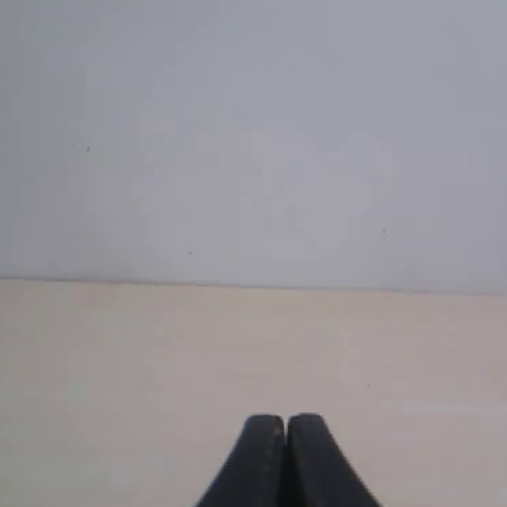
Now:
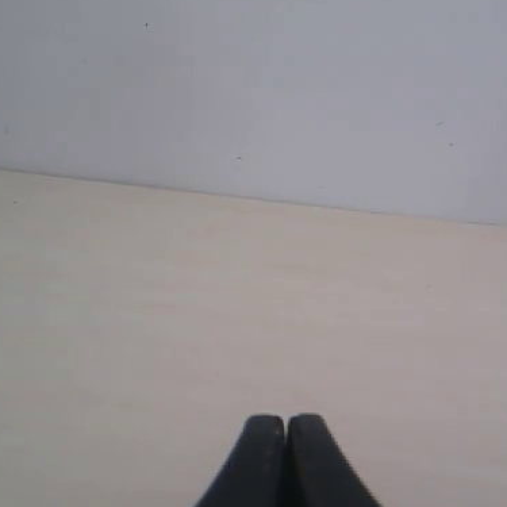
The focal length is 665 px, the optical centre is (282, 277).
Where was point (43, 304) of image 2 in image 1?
[42, 459]
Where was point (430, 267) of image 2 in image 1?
[381, 358]
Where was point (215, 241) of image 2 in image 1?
[186, 352]
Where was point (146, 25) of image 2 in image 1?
[98, 161]
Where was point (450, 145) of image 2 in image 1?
[391, 237]
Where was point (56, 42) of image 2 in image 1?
[13, 180]
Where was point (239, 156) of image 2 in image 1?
[200, 256]
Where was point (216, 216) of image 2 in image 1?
[185, 318]
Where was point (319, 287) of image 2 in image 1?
[284, 399]
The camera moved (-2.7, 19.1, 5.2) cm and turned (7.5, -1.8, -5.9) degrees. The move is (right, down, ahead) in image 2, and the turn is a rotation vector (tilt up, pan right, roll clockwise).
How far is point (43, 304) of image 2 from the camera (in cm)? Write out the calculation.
In image 1: (42, 459)
Lens distortion: small
With the camera's turn undone = (42, 459) rotated by (-7.5, 1.8, 5.9) degrees = (33, 528)
Disparity in y = 528 - 304 = 224 px
Pixels from centre = 528 - 277 = 251 px
Depth = (focal length * move down - pixels from centre * move ahead) / disparity = (665 * 19.1 - 251 * 5.2) / 224 = (12701.5 - 1305.2) / 224 = 11396.3 / 224 = 50.9 cm
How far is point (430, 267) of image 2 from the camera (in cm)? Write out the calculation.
In image 1: (381, 358)
Lens distortion: small
With the camera's turn undone = (381, 358) rotated by (-7.5, 1.8, 5.9) degrees = (392, 460)
Disparity in y = 460 - 267 = 193 px
Pixels from centre = 460 - 277 = 183 px
Depth = (focal length * move down - pixels from centre * move ahead) / disparity = (665 * 19.1 - 183 * 5.2) / 193 = (12701.5 - 951.6) / 193 = 11749.9 / 193 = 60.9 cm
